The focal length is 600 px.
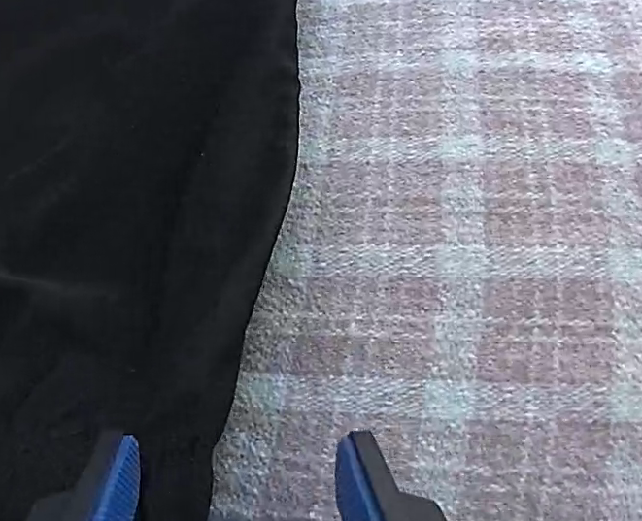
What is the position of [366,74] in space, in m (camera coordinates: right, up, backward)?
(0.017, 0.064, -0.201)

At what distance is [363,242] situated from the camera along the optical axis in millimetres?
170

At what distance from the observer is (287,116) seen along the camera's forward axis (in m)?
0.183

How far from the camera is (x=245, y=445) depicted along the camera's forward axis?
14.7 cm

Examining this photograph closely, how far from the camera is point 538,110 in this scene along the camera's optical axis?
0.183m

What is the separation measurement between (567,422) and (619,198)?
6.8cm

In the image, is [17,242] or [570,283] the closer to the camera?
[570,283]

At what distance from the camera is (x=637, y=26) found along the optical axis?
0.193m

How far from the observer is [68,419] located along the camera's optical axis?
0.152 metres

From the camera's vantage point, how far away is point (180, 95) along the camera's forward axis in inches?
7.79

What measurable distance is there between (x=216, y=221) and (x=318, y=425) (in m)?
0.061

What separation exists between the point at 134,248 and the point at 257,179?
0.143ft

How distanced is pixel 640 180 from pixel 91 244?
17.1 cm

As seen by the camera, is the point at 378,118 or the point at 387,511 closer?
the point at 387,511

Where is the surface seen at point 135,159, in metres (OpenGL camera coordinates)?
(-0.060, 0.034, -0.189)

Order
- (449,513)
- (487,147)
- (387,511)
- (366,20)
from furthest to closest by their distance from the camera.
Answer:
(366,20), (487,147), (449,513), (387,511)

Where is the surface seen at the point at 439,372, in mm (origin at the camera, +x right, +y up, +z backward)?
(30, -28, -147)

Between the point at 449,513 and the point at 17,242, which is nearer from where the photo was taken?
the point at 449,513

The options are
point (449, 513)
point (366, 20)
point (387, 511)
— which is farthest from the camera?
point (366, 20)

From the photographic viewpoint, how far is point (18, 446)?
0.149 m

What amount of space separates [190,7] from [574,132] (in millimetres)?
149

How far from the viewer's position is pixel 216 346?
147 millimetres

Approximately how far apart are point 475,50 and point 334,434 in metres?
0.140
